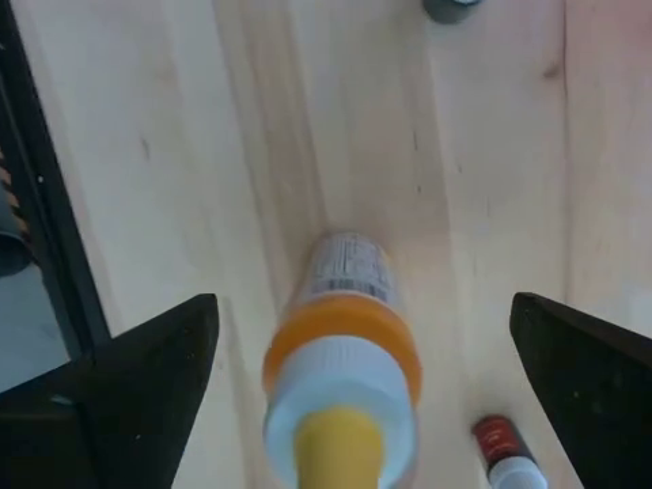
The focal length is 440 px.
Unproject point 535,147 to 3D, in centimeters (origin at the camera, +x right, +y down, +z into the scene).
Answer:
(7.3, -3.4, 15.1)

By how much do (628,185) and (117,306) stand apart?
7.73 inches

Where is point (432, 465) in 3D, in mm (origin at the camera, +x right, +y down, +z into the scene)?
(45, 93, 184)

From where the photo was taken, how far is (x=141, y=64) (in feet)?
0.504

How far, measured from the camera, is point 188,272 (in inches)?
6.72

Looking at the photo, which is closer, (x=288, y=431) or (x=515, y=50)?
(x=288, y=431)

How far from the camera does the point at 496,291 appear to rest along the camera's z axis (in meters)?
0.165

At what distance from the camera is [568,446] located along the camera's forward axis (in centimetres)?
9.2

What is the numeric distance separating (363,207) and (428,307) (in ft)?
0.151

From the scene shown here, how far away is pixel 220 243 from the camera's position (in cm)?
16.7

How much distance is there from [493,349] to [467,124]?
8.6 cm

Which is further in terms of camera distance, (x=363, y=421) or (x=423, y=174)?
(x=423, y=174)

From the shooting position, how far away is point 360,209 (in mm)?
161

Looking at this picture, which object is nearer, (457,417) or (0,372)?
(457,417)

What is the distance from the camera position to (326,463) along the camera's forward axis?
6.6 centimetres

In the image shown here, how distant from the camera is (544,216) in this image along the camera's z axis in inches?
6.17

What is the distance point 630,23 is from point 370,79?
87 millimetres

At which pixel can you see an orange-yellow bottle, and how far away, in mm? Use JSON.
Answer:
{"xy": [340, 367], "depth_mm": 77}
